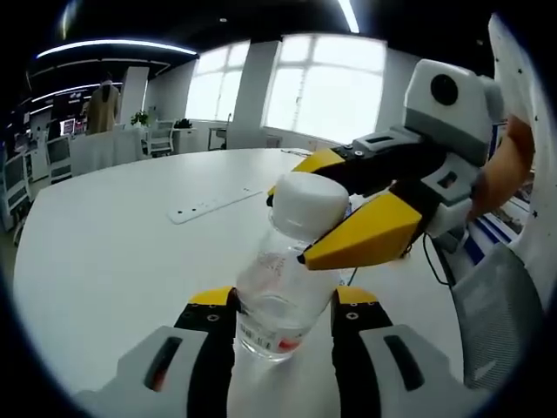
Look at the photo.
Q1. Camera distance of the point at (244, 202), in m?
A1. 0.466

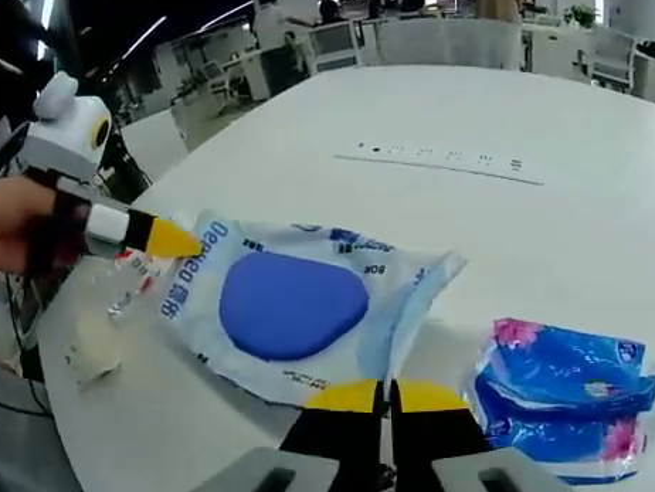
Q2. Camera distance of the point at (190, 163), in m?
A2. 0.623

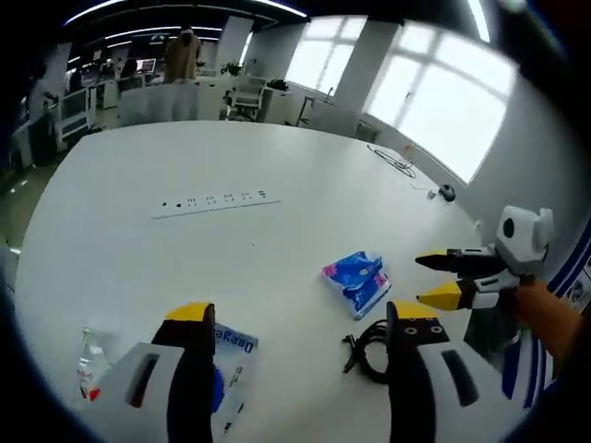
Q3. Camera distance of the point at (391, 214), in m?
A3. 0.619

